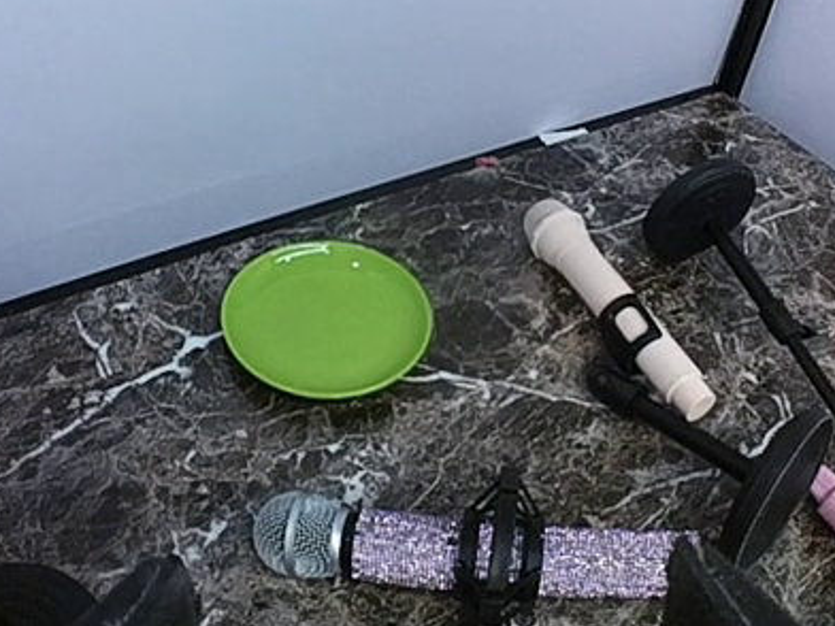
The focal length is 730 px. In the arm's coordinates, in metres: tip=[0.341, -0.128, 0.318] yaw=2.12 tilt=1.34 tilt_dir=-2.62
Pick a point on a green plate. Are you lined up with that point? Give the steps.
Green plate: pixel (329, 320)
Where the gripper would land if lowered vertically: below the image
Offset right in the image ~ -0.033 m
Offset up in the image ~ 0.326 m
Image right, in the arm's axes = (cos(yaw), sin(yaw)) = (cos(2.12), sin(2.12)) = (-0.522, 0.853)
Image up, in the arm's axes = (-sin(yaw), cos(yaw)) = (-0.853, -0.522)
Move = offset right * image right + offset up * image up = -0.033 * (-0.522, 0.853) + 0.326 * (-0.853, -0.522) = (-0.261, -0.198) m
New position = tip + move = (0.341, -0.128) + (-0.261, -0.198) = (0.080, -0.326) m
Distance to move = sqrt((-0.261)**2 + (-0.198)**2) = 0.328 m
Lined up (within 0.02 m)? 0.328 >= 0.02, so no
